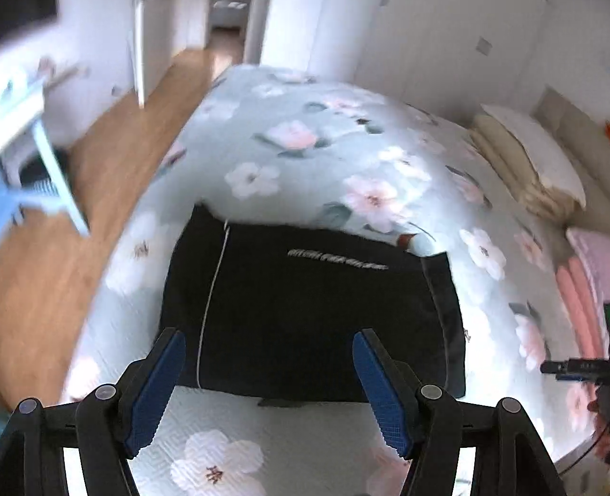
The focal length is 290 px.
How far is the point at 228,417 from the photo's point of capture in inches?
14.01

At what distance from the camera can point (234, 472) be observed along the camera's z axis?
12.10 inches

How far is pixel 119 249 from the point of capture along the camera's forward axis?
1.611 feet

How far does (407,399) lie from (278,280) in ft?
1.160

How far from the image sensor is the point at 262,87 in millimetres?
1069

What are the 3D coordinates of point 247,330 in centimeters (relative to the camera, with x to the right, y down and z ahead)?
(-7.4, 10.8, 37.1)

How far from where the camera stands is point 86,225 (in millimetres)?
1007

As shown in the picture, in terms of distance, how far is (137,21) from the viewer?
1.301 m

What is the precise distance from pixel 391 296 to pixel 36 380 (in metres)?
1.123

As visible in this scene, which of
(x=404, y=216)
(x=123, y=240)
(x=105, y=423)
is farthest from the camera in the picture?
(x=404, y=216)

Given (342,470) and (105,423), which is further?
(342,470)

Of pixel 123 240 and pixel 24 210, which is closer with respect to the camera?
pixel 123 240

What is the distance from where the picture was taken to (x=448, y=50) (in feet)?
5.385

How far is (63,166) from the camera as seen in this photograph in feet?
3.116

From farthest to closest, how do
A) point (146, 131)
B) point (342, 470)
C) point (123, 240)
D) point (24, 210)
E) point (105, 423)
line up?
point (146, 131)
point (24, 210)
point (123, 240)
point (342, 470)
point (105, 423)

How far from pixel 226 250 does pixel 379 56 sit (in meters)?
2.038

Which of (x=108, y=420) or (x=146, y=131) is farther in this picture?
(x=146, y=131)

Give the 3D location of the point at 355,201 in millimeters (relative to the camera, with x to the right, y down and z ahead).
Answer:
(126, -115, 724)

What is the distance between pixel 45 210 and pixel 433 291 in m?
1.612

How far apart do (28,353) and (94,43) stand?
180.1 cm

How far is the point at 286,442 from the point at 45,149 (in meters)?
1.113

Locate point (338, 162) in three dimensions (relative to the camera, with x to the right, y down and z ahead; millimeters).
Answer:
(101, -247, 823)

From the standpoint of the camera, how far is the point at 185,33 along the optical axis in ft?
9.183
